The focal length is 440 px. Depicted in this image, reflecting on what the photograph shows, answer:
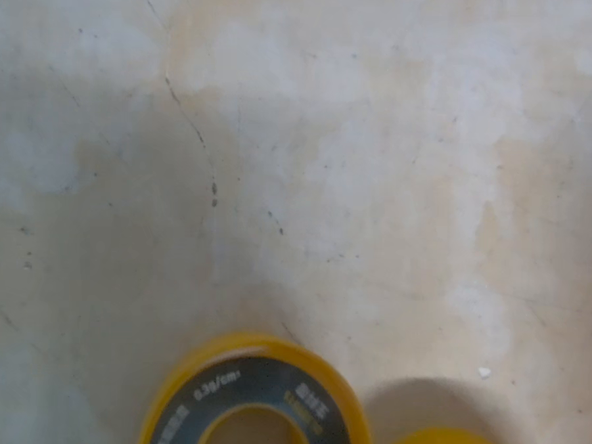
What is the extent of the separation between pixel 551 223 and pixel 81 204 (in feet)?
0.451

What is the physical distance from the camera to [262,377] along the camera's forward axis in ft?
0.340

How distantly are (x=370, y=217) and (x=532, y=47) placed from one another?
0.072 metres

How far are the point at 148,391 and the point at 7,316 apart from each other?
0.040 meters

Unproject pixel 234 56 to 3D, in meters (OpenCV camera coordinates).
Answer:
(-0.018, -0.043, 0.124)

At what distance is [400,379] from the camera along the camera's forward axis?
0.129 meters

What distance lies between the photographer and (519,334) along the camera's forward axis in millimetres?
139

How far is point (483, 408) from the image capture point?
5.30 inches

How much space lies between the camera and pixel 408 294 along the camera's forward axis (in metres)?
0.131

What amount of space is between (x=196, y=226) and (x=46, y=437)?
0.064 meters

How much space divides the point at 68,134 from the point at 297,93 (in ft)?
0.209

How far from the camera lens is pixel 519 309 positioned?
13.9 centimetres

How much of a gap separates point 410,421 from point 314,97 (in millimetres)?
91

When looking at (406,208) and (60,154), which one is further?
(406,208)

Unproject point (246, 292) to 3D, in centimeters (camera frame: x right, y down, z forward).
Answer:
(-1.4, 1.8, 12.0)

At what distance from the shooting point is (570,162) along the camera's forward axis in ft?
0.483

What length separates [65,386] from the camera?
10.7cm

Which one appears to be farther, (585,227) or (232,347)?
(585,227)

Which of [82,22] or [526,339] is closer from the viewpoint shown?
[82,22]

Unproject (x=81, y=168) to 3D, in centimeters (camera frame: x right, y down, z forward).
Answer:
(-5.7, -1.3, 11.2)

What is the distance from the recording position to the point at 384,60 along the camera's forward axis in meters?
0.135
